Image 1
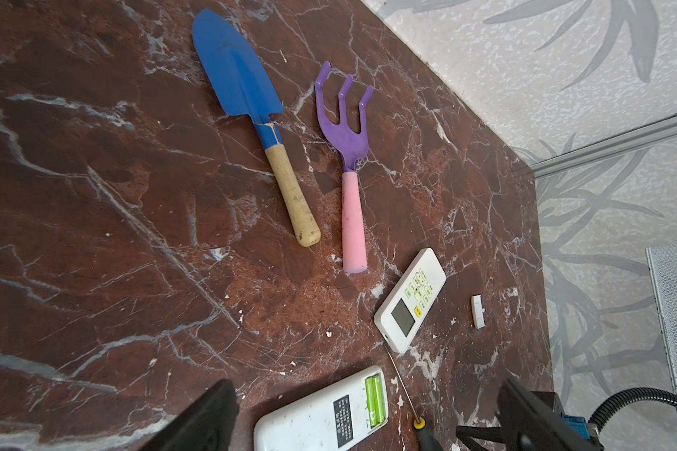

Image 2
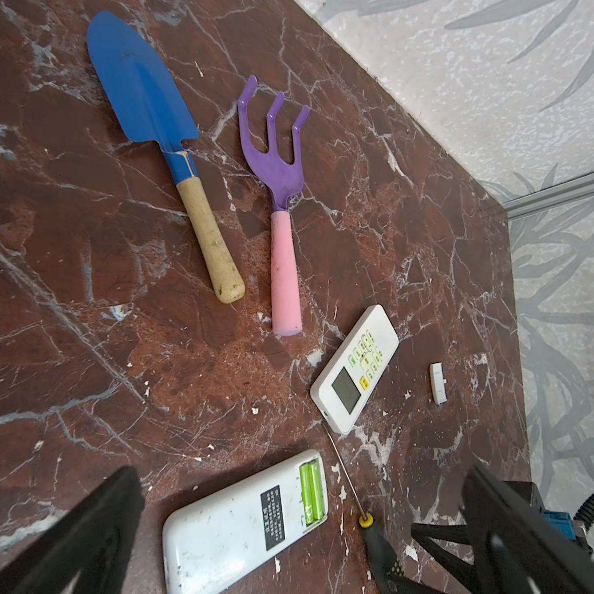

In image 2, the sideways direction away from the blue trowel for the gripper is right.
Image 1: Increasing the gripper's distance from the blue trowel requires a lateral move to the right.
